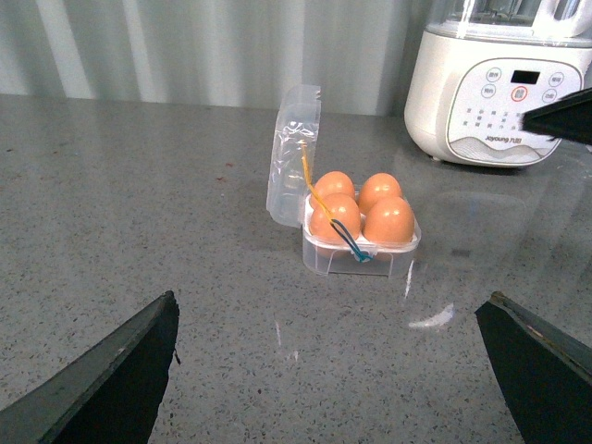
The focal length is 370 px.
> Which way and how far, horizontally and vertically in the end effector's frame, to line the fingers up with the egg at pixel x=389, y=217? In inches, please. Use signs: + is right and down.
(+2.7, +2.9)
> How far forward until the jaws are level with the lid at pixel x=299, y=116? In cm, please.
18.8
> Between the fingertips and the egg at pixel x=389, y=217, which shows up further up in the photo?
the egg at pixel x=389, y=217
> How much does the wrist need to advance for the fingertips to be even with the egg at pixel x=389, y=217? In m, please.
0.187
